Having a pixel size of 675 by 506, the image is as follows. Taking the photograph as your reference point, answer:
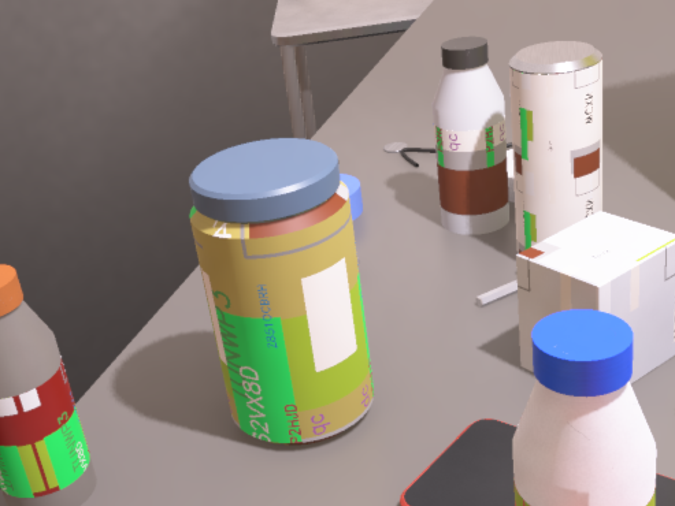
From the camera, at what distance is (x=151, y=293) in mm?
2076

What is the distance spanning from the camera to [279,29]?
2.05 metres

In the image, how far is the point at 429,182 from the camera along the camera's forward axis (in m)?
0.79

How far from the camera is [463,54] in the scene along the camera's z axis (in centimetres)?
64.7

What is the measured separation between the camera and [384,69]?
42.22 inches

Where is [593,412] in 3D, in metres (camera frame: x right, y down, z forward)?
(0.078, 0.049, 0.307)

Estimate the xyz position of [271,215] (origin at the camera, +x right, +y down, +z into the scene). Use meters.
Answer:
(-0.030, -0.017, 0.445)

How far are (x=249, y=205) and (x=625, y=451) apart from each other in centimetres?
20.2

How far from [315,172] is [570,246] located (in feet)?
0.48

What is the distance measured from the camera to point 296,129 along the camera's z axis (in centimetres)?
211.3

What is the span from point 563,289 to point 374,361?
4.84 inches

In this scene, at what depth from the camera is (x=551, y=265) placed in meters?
0.50

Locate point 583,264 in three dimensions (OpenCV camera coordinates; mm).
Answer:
(121, 6, 496)

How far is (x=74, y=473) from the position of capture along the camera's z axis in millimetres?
476

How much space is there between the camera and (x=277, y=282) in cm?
45.7
